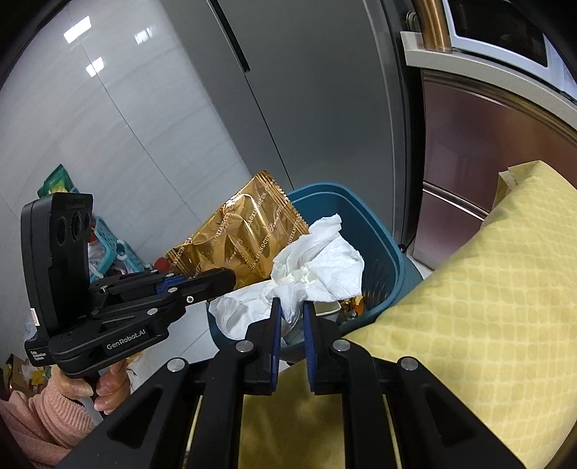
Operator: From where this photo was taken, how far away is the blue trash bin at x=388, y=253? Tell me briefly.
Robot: The blue trash bin at x=388, y=253 sits about 20.6 centimeters away.
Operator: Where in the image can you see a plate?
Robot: This image doesn't seem to have a plate in it.
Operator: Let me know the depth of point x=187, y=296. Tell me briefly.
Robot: 13.7 centimeters.
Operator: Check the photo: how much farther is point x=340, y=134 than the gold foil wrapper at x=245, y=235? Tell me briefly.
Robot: Depth difference is 36.0 centimeters.
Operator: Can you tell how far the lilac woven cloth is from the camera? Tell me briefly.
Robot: I can't spot any lilac woven cloth.
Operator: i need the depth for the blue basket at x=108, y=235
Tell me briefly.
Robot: Roughly 85.1 centimeters from the viewpoint.
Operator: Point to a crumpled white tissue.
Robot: x=317, y=263
